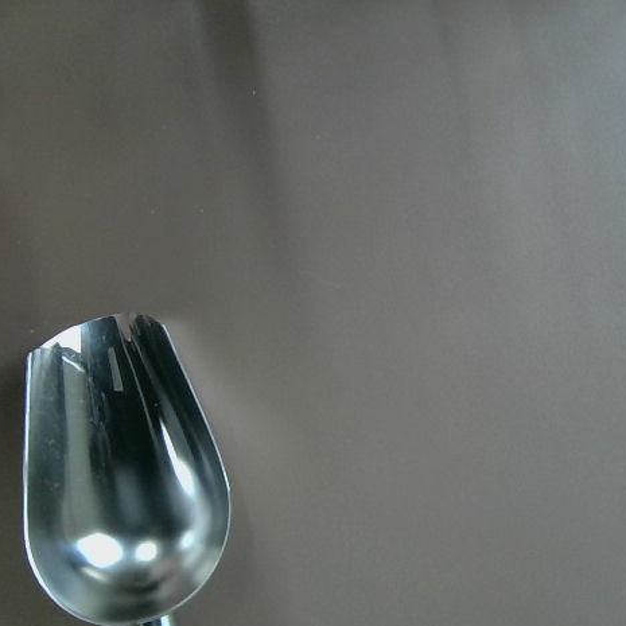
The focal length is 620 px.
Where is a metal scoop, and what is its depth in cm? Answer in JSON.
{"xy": [128, 508], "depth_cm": 30.0}
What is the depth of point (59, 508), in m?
0.295
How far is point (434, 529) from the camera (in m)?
0.333
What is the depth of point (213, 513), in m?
0.304
